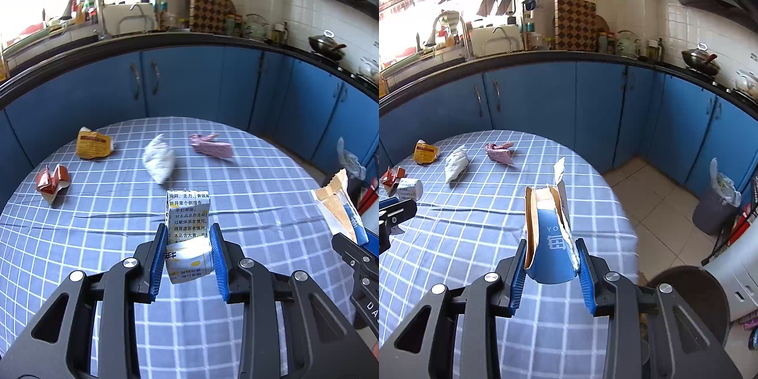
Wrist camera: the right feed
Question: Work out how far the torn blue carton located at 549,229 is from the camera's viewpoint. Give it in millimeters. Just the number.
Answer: 107

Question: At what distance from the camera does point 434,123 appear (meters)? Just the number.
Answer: 0.406

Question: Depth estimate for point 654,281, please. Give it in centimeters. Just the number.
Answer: 22.1

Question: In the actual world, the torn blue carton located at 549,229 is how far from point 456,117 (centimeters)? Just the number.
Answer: 53.8

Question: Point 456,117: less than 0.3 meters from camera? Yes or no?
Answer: no

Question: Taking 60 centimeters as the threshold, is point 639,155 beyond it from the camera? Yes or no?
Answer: yes

